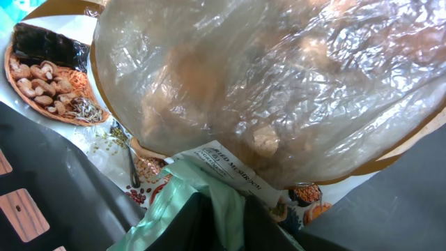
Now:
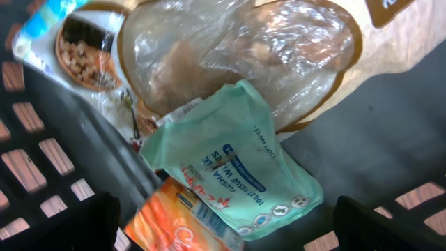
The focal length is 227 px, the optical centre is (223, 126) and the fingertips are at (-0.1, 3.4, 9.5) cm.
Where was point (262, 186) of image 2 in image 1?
out of view
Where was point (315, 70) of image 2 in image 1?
[428, 80]
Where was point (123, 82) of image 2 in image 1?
[109, 113]
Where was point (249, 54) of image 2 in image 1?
[299, 58]
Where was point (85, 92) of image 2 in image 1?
[64, 129]
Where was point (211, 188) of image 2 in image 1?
out of view
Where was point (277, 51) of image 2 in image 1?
[350, 51]
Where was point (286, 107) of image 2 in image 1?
[360, 137]
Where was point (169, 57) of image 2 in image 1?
[163, 74]
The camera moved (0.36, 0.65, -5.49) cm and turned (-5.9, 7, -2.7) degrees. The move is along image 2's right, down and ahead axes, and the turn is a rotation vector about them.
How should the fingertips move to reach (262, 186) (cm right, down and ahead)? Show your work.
Match in image 1: out of view, so can't triangulate
Depth by eye ≈ 12.9 cm
Right of the camera = (x - centre x) * depth / focal length = (262 - 223) * 12.9 / 227 = 2.2 cm
Down from the camera = (y - centre y) * depth / focal length = (186 - 126) * 12.9 / 227 = 3.4 cm
Offset = (right, down, depth) - fingertips = (2.2, 3.4, 12.9) - (-0.1, 3.4, 9.5) = (2.3, 0.0, 3.4) cm
Between the fingers? no
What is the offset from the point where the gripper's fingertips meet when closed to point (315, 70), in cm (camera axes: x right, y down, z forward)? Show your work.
Match in image 1: (428, 80)
Lens distortion: small
With the camera's turn undone = (428, 80) rotated by (5.9, -7, 2.7) degrees = (389, 69)
Parallax in x = 389 - 315 = 74 px
Pixels from centre = 389 - 223 = 166 px
Depth = (focal length * move right - pixels from centre * move ahead) / parallax = (227 * 0.36 - 166 * (-5.49)) / 74 = (81.72 - (-911.34)) / 74 = 993.06 / 74 = 13.4 cm
Right of the camera = (x - centre x) * depth / focal length = (315 - 223) * 13.4 / 227 = 5.4 cm
Down from the camera = (y - centre y) * depth / focal length = (70 - 126) * 13.4 / 227 = -3.3 cm
Offset = (right, down, depth) - fingertips = (5.4, -3.3, 13.4) - (-0.1, 3.4, 9.5) = (5.5, -6.7, 3.9) cm
Between the fingers? no
